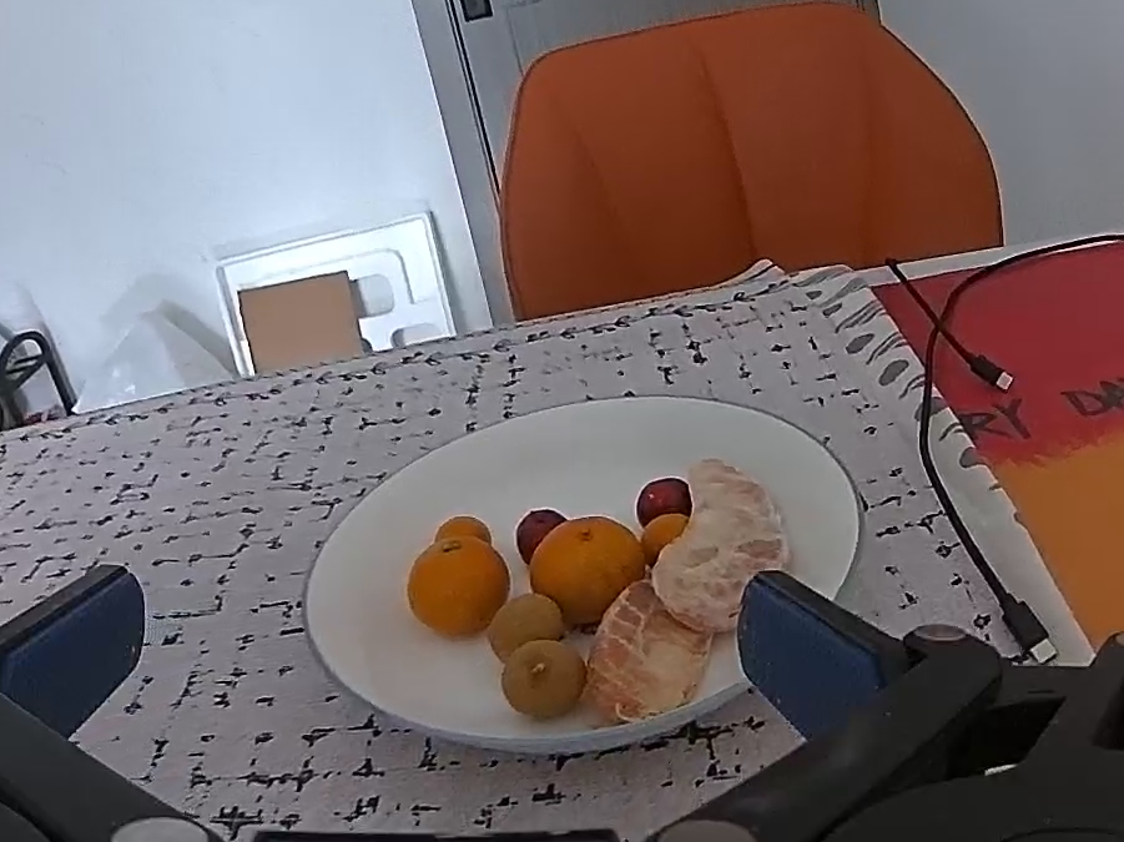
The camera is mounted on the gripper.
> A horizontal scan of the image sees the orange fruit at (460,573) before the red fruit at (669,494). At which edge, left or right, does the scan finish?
Right
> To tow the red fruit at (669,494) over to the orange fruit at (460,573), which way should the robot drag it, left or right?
Left
